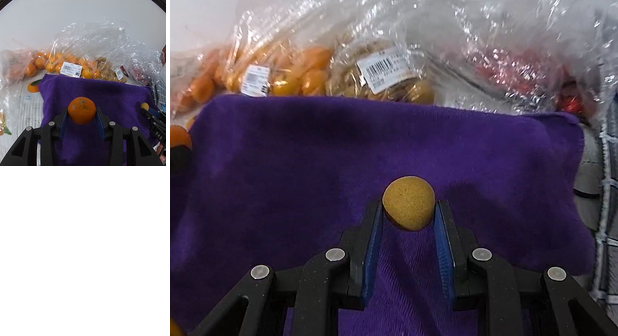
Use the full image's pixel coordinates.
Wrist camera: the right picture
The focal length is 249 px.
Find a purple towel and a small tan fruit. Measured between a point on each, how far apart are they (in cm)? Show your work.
Purple towel: at (306, 168), depth ~ 19.1 cm
Small tan fruit: at (409, 203), depth ~ 11.2 cm
Gap across the image ~ 8.3 cm
Depth gap = 19.1 - 11.2 = 7.9 cm
Straight-line distance = sqrt(gap across the image**2 + depth gap**2) = sqrt(8.3**2 + 7.9**2) = 11.5 cm
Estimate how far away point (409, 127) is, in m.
0.188
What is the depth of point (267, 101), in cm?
20.2
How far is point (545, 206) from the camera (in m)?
0.134
